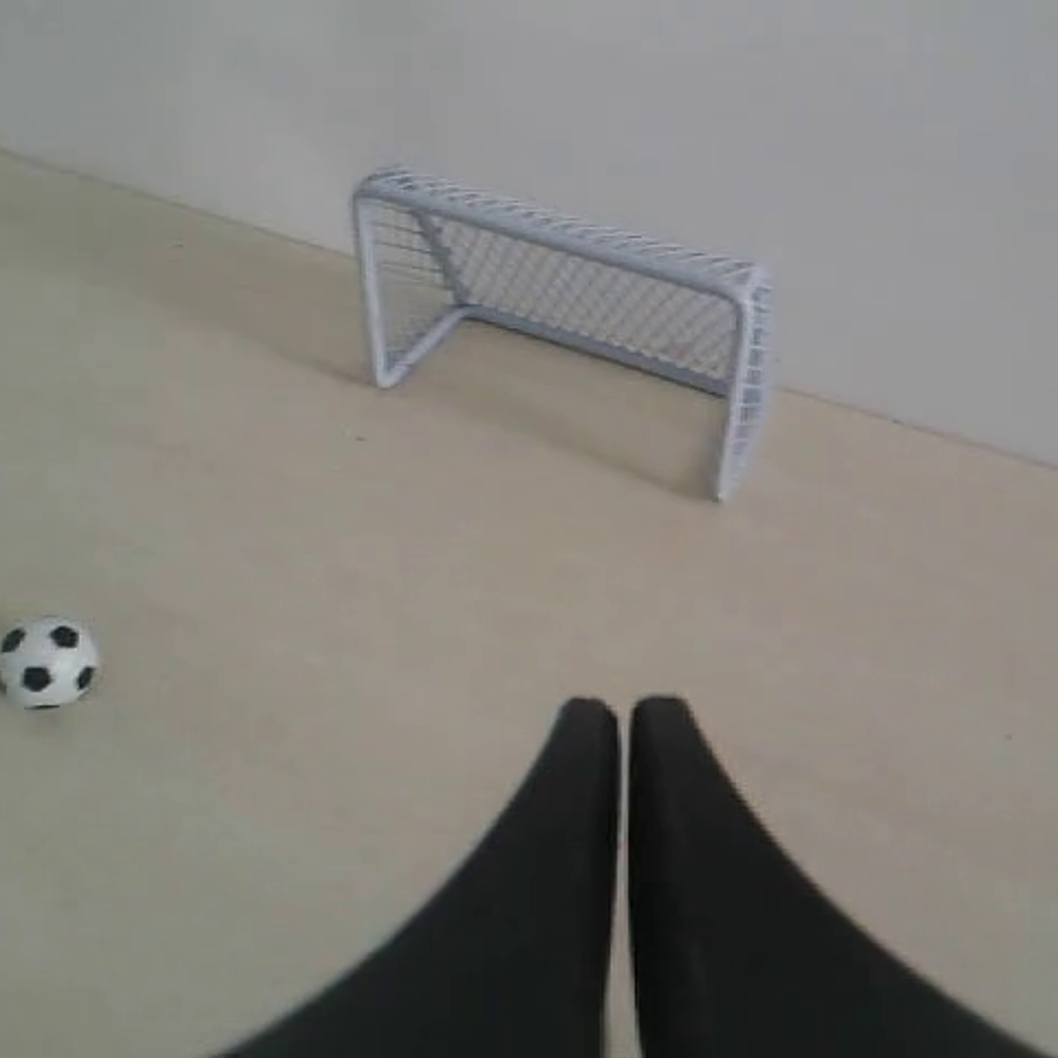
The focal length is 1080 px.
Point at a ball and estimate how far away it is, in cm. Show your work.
Pixel: (47, 660)
Edges: (47, 618), (47, 708)
Size in the image = 708 - 618 = 90 px
True size ≈ 3.4 cm
Distance from the camera = focal length · true size / size in the image = 1080 · 3.4 / 90 = 40.8 cm
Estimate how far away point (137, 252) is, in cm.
67.8
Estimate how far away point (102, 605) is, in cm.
46.8
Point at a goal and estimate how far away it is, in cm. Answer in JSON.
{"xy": [565, 287], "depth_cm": 60.6}
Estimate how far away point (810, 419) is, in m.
0.604
